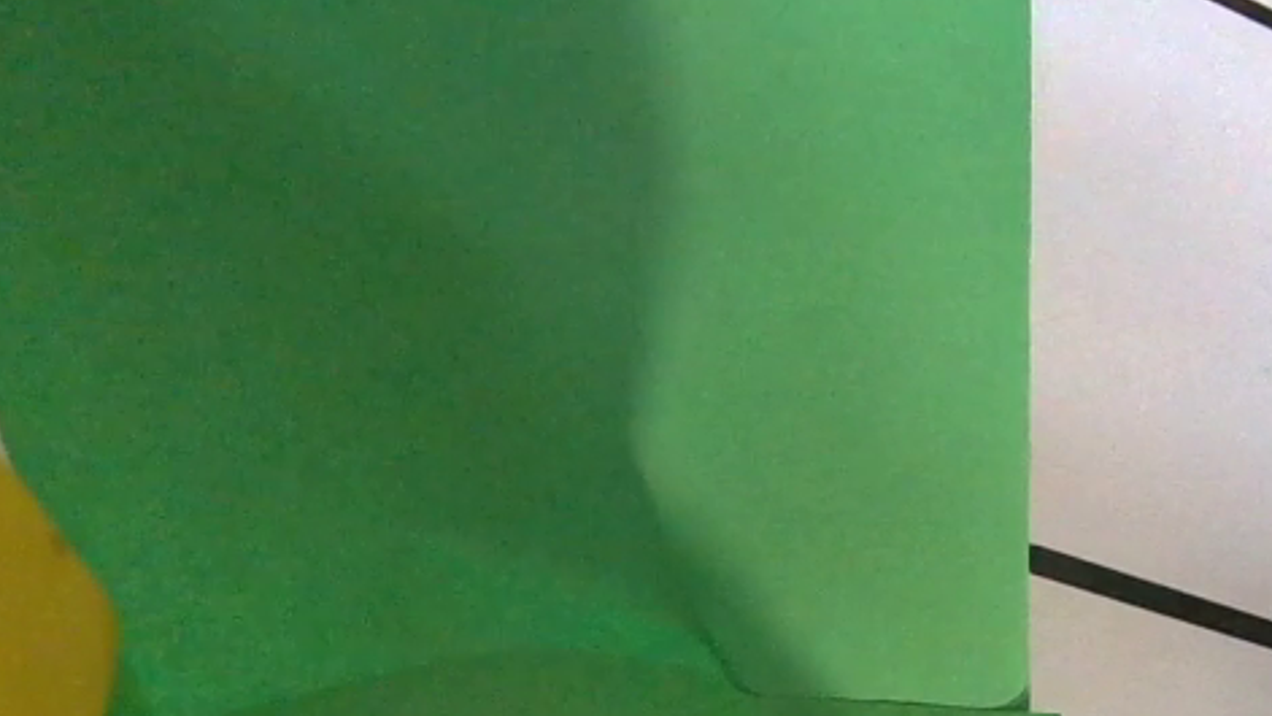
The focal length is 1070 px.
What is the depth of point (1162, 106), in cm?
16.0
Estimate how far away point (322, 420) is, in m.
0.11
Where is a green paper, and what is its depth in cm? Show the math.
Pixel: (492, 252)
Edges: (1, 421), (1024, 384)
Apparent size = √((1024 - 1)² + (421 - 384)²) = 1024 px
True size ≈ 11.6 cm
Distance from the camera = focal length × true size / apparent size = 1070 × 11.6 / 1024 = 12.1 cm
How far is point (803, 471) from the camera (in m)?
0.13
